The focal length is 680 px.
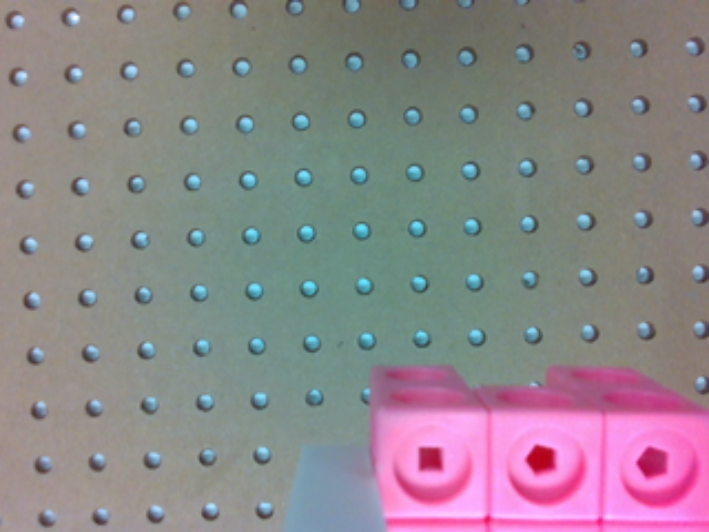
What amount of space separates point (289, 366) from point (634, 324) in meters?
0.16

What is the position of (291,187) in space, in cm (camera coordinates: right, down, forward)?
(-2.9, -3.5, 30.9)

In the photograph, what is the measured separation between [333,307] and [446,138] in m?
0.09

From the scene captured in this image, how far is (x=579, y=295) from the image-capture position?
0.31 meters

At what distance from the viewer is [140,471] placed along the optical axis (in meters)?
0.32

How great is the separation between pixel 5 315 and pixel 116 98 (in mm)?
112

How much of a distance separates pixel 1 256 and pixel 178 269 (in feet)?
0.27

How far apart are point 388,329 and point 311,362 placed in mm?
39

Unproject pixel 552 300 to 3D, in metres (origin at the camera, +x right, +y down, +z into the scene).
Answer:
(0.089, 0.016, 0.309)

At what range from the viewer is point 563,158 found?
306 millimetres

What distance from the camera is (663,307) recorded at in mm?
309

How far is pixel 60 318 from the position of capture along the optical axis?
314 mm

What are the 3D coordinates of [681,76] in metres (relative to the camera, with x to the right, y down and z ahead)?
(0.144, -0.083, 0.304)

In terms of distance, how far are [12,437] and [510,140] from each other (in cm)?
26.6

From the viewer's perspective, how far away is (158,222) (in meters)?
0.31

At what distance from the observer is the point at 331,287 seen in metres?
0.31

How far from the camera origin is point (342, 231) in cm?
30.9

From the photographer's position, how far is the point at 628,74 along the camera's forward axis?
304mm
